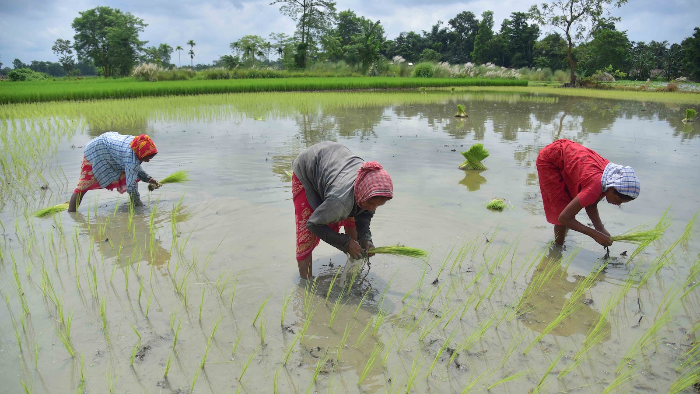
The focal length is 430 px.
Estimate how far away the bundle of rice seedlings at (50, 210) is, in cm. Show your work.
Opposite edges: (32, 214), (69, 204)
Actual size ≈ 33.8 cm
Apparent size = √((69 - 32)² + (214 - 204)²) = 38 px
Distance = focal length · actual size / apparent size = 430 · 33.8 / 38 = 382.5 cm
